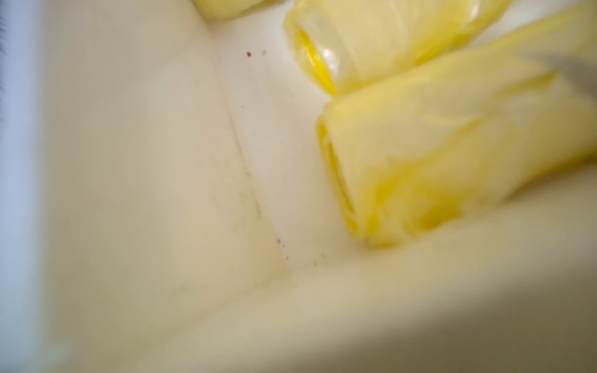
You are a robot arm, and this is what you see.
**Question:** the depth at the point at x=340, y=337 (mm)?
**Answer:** 101 millimetres

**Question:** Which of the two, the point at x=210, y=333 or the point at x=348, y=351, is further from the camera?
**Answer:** the point at x=210, y=333

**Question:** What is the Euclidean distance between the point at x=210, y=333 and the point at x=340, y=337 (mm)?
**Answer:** 72 millimetres

